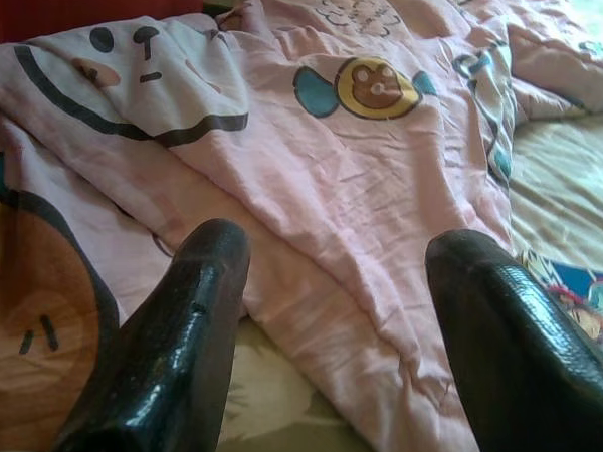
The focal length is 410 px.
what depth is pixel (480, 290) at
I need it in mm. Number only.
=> 72
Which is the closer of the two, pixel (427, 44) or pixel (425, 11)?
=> pixel (427, 44)
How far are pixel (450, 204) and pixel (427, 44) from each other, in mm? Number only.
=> 283
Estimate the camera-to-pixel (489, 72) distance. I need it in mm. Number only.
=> 444
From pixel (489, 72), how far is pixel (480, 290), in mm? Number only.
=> 451
